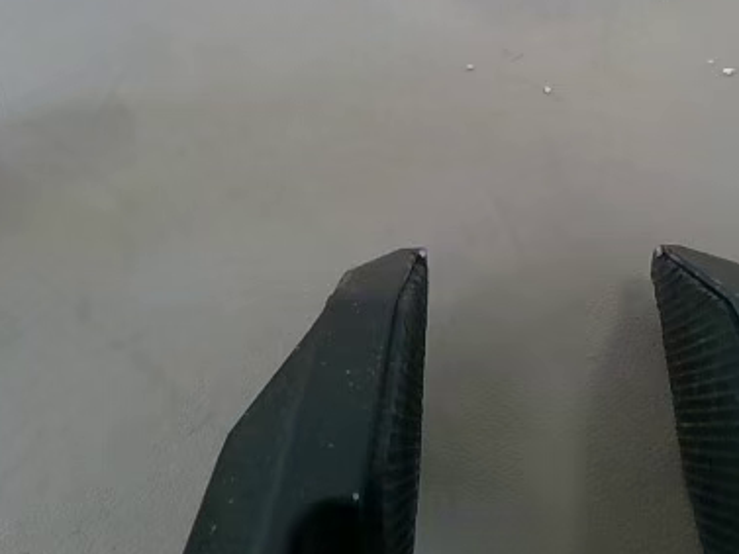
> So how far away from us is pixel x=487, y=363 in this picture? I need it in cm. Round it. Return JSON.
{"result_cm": 10}
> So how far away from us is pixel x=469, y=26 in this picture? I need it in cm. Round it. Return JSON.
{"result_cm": 15}
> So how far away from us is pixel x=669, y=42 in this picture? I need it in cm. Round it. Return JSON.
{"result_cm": 14}
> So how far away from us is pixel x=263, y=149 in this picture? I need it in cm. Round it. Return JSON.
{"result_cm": 13}
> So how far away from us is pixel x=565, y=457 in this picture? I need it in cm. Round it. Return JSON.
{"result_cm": 9}
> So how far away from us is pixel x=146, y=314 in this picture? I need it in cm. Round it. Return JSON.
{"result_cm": 11}
